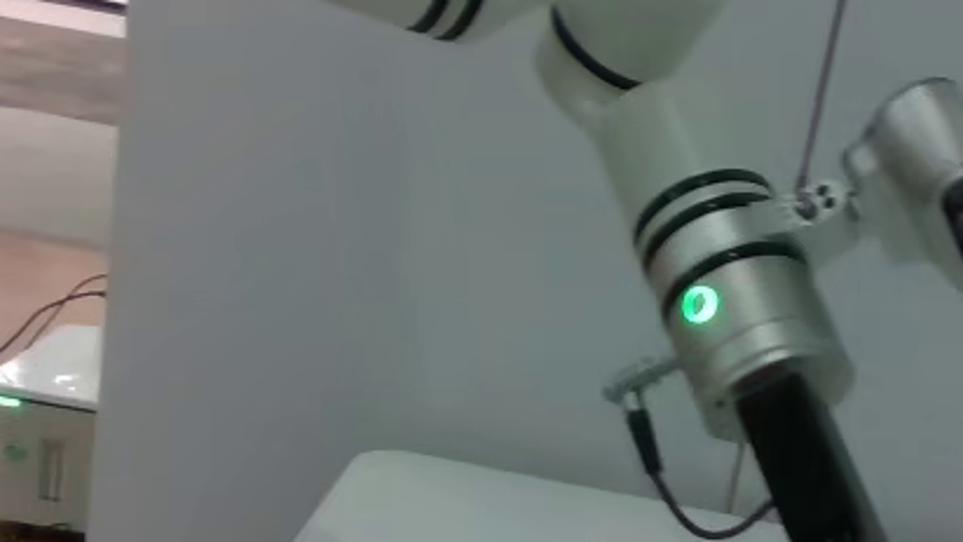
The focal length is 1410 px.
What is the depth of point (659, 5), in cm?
53.8
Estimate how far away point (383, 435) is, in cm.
85.3
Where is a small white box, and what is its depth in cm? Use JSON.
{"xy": [43, 421], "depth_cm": 218.7}
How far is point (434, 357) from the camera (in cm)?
83.7
